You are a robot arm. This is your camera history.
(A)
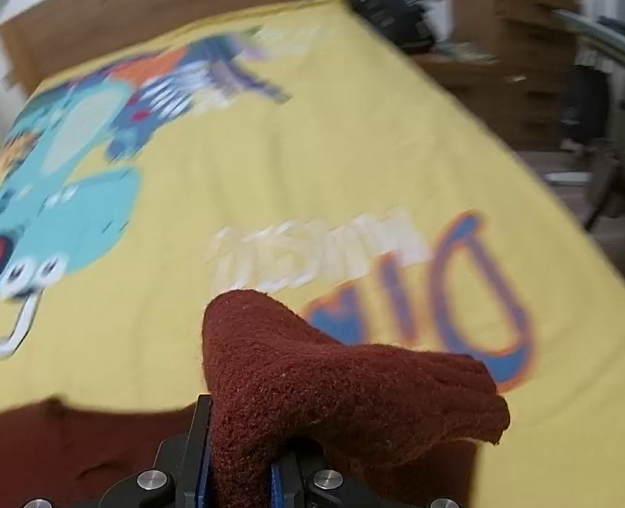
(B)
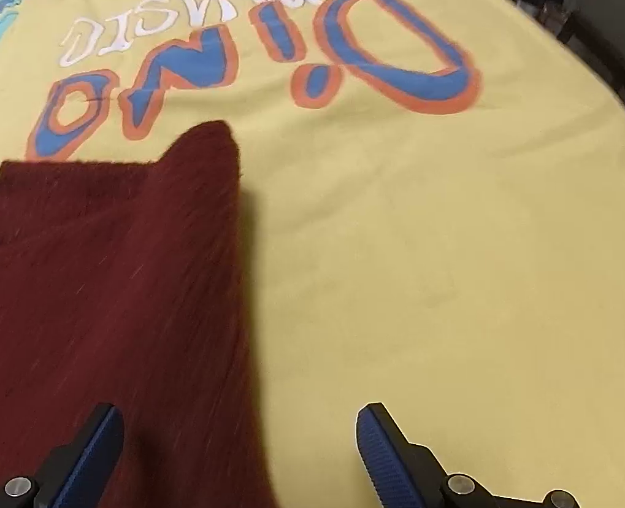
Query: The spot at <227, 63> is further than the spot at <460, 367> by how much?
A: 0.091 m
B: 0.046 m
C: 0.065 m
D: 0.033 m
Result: A: 0.091 m
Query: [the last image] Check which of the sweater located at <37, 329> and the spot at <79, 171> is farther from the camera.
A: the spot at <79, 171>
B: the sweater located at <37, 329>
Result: A: the spot at <79, 171>
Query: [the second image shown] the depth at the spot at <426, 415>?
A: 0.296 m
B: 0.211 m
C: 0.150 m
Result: C: 0.150 m
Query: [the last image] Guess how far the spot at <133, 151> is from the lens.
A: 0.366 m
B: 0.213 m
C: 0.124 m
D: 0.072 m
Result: B: 0.213 m
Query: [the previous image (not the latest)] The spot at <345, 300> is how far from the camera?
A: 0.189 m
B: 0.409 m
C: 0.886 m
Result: B: 0.409 m
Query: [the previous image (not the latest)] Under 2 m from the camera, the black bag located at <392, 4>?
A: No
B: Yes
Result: B: Yes
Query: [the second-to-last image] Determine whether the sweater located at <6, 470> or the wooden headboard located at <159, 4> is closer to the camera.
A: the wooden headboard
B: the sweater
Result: B: the sweater
